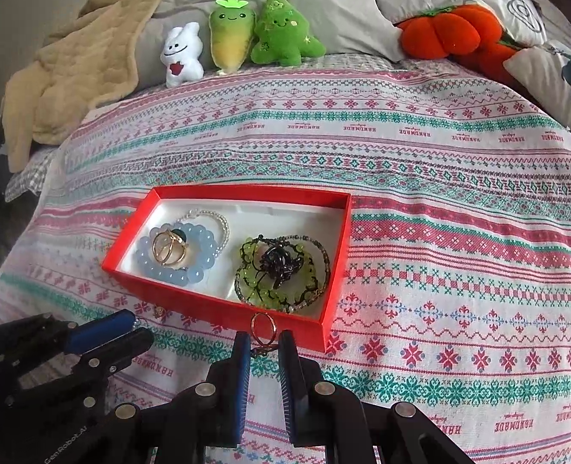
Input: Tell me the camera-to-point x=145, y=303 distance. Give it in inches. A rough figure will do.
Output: 8
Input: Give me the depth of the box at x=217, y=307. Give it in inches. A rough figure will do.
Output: 6
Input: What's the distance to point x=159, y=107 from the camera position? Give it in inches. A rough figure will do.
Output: 17
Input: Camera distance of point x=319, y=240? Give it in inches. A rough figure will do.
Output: 7
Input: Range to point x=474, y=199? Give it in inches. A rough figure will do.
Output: 9
